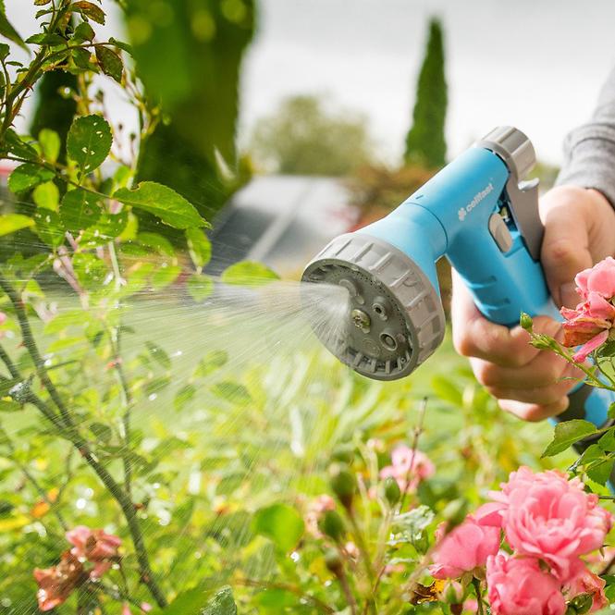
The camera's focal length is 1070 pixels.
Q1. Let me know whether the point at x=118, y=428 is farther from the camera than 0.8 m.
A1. No.

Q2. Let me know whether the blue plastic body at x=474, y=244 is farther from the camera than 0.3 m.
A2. Yes.

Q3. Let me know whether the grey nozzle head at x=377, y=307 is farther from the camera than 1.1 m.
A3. No.

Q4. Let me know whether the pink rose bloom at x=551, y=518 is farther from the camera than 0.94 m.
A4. No.

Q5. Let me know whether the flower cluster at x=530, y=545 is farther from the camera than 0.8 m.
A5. No.

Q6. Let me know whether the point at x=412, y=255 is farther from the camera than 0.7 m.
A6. No.

